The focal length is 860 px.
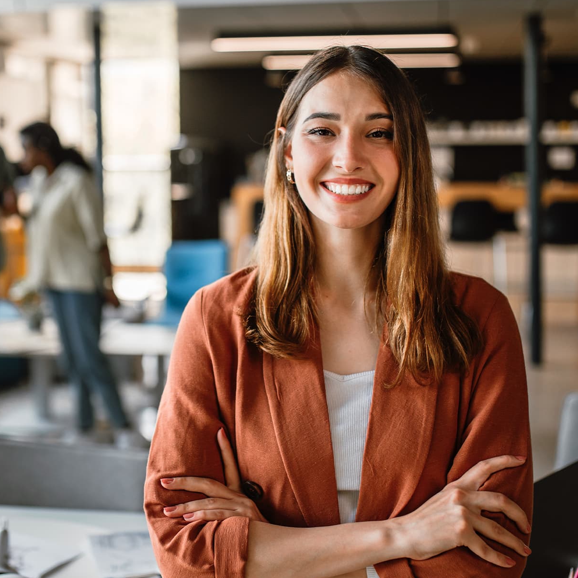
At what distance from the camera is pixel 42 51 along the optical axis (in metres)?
11.5

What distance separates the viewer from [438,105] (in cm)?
1242

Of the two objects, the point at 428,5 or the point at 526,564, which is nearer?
the point at 526,564

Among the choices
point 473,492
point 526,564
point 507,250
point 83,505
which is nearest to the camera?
point 473,492

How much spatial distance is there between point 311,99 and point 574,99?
11686 mm

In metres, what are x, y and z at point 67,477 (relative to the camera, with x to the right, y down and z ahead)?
(-0.54, 0.46, 2.12)

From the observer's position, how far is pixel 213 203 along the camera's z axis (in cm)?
1215

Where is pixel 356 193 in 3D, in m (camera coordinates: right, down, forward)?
(0.09, -0.13, 1.20)

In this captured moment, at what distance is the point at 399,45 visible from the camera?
10.4m

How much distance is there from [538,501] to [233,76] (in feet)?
39.0

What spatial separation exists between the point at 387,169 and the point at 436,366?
0.28 meters

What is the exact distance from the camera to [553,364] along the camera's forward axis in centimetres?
679

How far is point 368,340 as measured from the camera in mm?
1267

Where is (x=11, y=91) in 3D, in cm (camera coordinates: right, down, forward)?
(-340, -242, 1100)

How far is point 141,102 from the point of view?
13.0 m

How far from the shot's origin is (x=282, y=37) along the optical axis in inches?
401

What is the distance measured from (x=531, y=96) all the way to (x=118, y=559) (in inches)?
240

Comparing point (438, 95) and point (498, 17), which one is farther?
point (438, 95)

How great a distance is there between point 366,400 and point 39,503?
1.22 m

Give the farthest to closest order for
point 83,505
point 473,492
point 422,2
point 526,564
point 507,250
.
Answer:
point 507,250 > point 422,2 > point 83,505 > point 526,564 > point 473,492

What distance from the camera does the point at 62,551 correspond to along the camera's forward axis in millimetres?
1796

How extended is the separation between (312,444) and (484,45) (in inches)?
416
